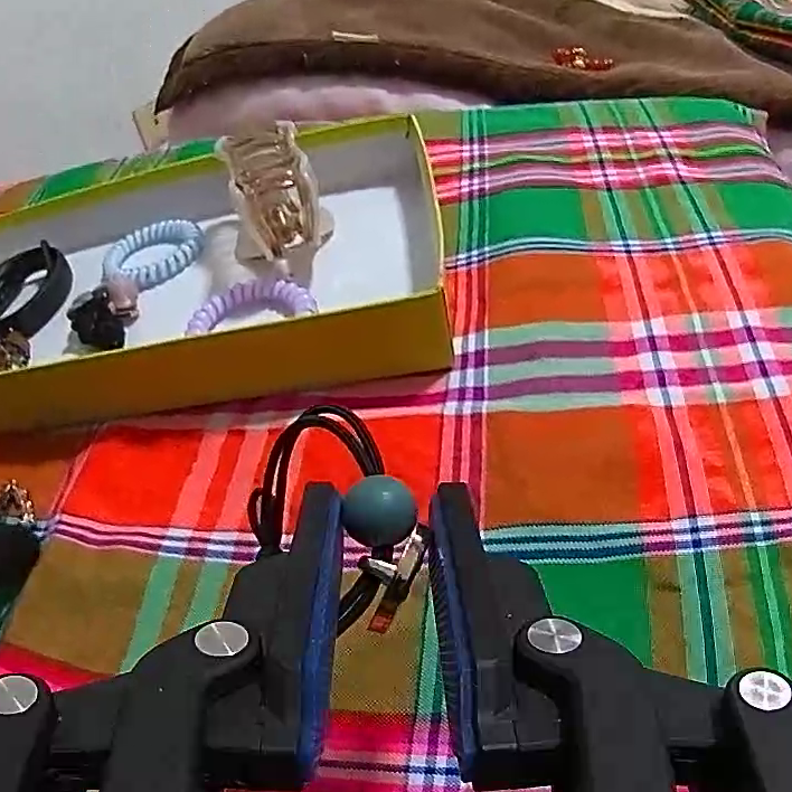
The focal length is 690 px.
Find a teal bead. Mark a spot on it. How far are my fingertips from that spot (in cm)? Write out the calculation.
Where the fingertips would meet: at (384, 522), depth ≈ 12.9 cm
Teal bead: at (380, 512), depth ≈ 11.8 cm
Ahead = object depth − fingertip depth = 11.8 − 12.9 = -1.1 cm
Right of the fingertips ≈ -0.1 cm
Down from the fingertips ≈ -0.5 cm
Distance = √(ahead² + right² + down²) = √((-1.1)² + (-0.1)² + (-0.5)²) = 1.2 cm
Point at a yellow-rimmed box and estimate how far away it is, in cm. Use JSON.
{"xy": [231, 361], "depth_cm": 22.9}
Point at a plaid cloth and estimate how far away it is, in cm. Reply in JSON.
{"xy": [666, 412], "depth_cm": 19.7}
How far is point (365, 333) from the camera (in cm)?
22.4
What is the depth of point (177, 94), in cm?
59.5
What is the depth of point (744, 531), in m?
0.160
